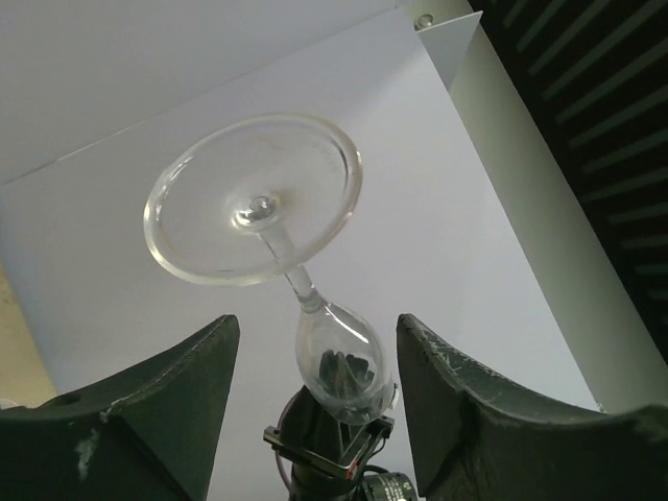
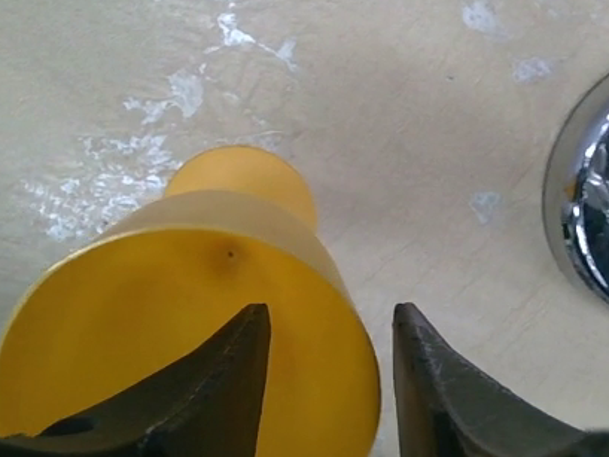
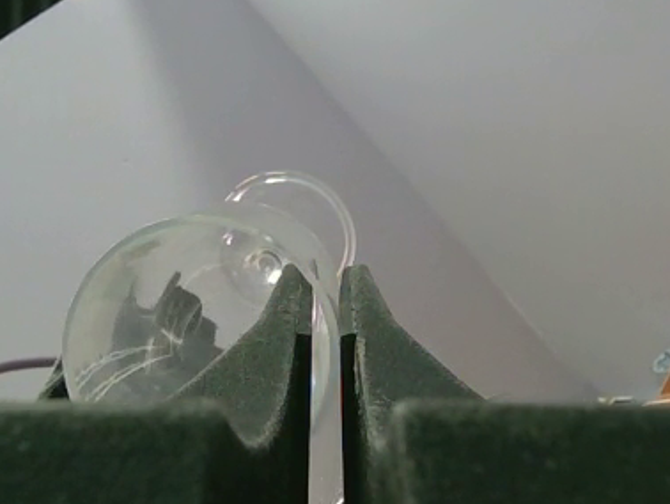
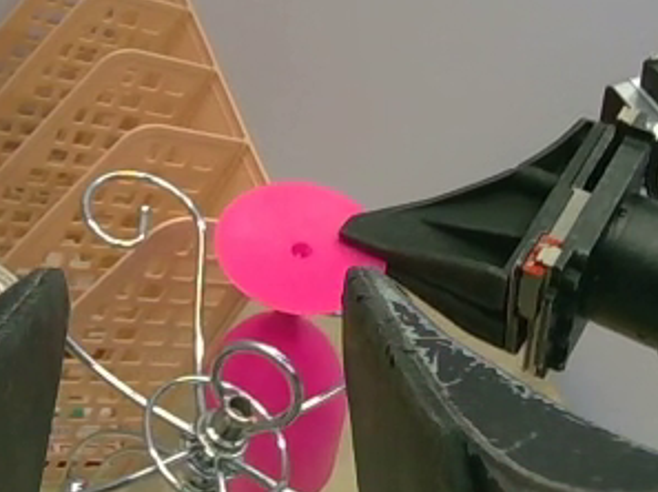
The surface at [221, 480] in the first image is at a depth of 73.3 centimeters.
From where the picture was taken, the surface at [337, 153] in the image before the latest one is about 97.1 centimeters away.
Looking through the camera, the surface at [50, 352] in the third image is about 80.4 centimeters away.
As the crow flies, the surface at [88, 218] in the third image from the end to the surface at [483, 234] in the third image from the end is 19.4 centimeters.
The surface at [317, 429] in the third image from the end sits 15.1 centimeters from the camera.
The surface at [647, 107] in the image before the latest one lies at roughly 66.7 centimeters from the camera.
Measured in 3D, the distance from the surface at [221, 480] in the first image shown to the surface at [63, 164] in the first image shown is 67.9 centimeters.
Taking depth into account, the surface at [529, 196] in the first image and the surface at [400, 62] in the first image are 152.7 centimeters apart.
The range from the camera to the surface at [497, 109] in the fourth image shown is 96.2 centimeters.
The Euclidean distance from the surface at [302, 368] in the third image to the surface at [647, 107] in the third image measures 66.9 centimeters.
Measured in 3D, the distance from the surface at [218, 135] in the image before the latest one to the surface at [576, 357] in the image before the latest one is 59.4 centimeters.
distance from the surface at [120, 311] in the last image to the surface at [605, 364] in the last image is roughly 69.9 centimeters
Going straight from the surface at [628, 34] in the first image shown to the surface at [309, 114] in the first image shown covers 157.6 centimeters.
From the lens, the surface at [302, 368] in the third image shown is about 9.4 centimeters away.
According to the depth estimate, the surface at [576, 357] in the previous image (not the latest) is 100.9 centimeters from the camera.
